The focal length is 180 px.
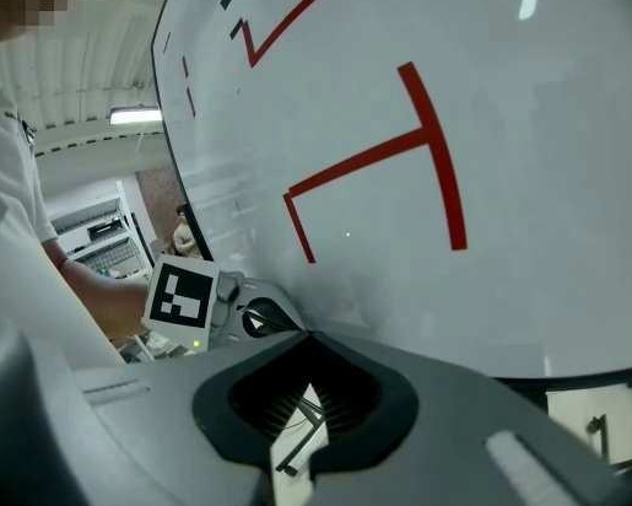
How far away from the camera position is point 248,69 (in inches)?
5.28

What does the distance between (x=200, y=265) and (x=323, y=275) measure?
13.0cm

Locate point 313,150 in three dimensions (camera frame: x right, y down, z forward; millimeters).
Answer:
(-2, -86, 141)

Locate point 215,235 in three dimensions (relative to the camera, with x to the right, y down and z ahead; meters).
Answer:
(-0.216, -0.036, 0.366)

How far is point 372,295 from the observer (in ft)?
0.569

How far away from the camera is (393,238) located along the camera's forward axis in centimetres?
13.5

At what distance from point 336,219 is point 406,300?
0.094 meters

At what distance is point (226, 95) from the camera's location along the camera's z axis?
170 mm

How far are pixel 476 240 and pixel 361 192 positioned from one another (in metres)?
0.087

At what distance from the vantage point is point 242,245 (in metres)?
0.300

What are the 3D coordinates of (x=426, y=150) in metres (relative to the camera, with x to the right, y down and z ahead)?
(0.068, -0.061, 0.093)

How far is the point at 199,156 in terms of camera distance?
0.274 meters

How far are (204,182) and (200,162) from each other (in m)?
0.037

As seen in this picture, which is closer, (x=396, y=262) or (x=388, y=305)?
(x=396, y=262)

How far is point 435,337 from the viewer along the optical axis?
149 millimetres

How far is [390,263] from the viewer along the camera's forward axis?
14.6cm

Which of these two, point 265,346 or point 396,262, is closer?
point 265,346

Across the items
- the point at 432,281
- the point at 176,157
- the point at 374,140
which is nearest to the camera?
the point at 374,140

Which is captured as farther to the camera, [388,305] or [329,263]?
[329,263]

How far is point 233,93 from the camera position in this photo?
0.162 meters

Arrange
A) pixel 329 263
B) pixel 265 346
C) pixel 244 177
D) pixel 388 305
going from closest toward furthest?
pixel 265 346, pixel 388 305, pixel 329 263, pixel 244 177

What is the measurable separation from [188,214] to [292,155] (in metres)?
0.406

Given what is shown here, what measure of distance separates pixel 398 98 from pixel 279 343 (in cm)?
15.9
